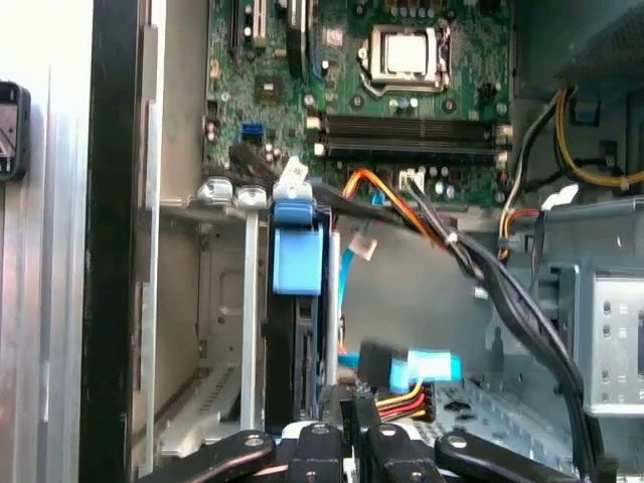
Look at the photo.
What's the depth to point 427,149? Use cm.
29.2 centimetres.
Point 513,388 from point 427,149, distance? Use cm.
19.8 centimetres.
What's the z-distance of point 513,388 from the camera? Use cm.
31.0 centimetres.
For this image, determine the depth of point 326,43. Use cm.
31.9 centimetres.
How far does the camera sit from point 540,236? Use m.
0.258 metres.
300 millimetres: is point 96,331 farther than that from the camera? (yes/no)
No.
